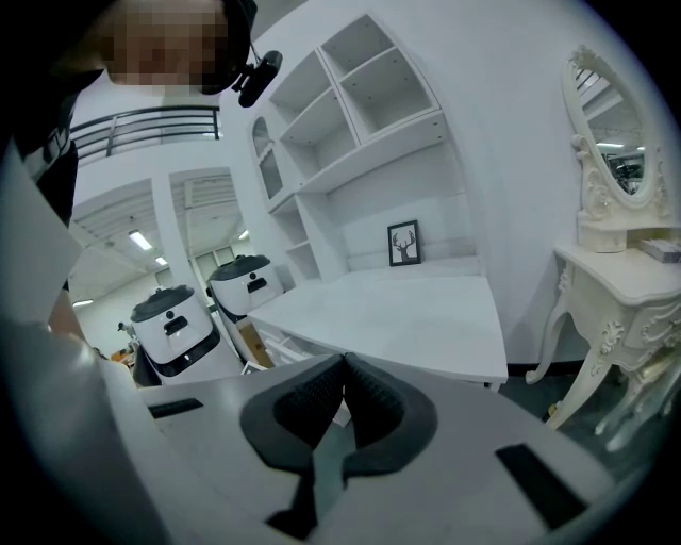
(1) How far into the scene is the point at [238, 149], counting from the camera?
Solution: 137.4 centimetres
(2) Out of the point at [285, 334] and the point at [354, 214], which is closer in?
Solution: the point at [285, 334]
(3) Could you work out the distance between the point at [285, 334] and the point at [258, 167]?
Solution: 102.7 centimetres
